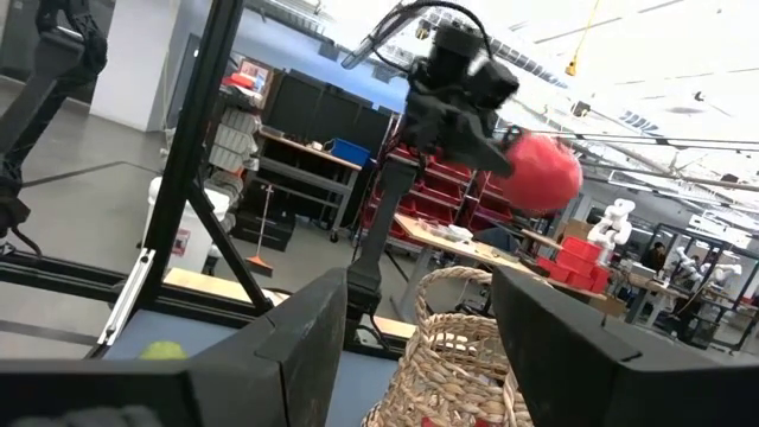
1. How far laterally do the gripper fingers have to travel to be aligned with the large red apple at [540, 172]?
0.147 meters to the right
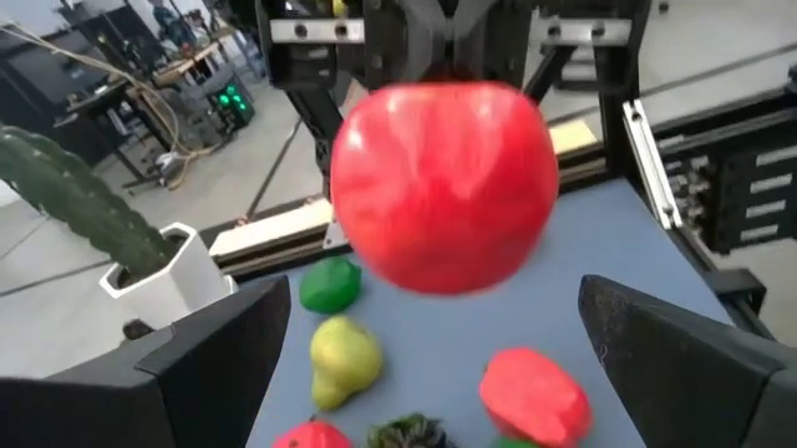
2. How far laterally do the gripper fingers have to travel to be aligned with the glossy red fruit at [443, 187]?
0.002 meters to the right
